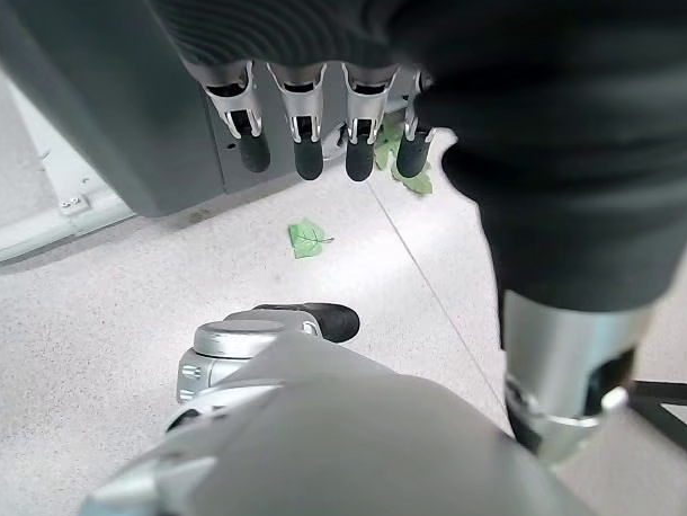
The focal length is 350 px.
<question>Quick one: depth of point 36,491?</question>
<answer>about 49.3 cm</answer>
<question>depth of point 83,426</question>
<answer>about 52.5 cm</answer>
<question>Estimate how far from the lens point 348,437 is.</question>
<answer>about 9.5 cm</answer>
